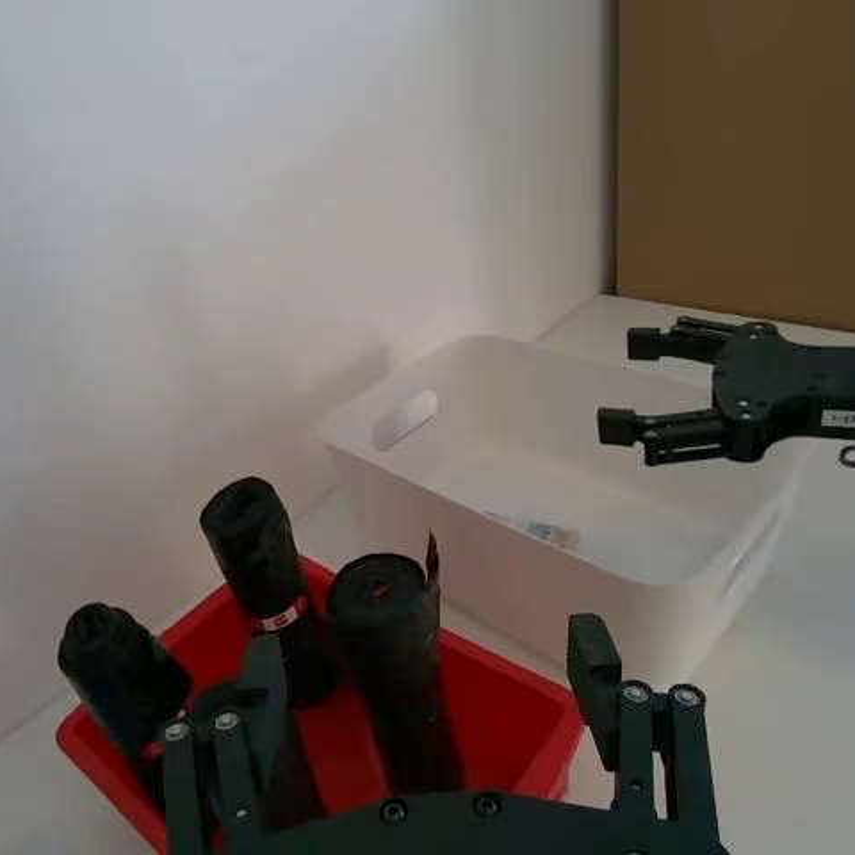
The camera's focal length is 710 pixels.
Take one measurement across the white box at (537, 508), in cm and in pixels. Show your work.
Physical span ≈ 21.8 cm
Endpoints: (476, 615), (620, 365)
Apparent span = √((620 − 476)² + (615 − 365)²) = 289 px
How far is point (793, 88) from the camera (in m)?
0.695
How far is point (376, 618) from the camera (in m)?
0.298
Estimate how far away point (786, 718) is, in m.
0.405
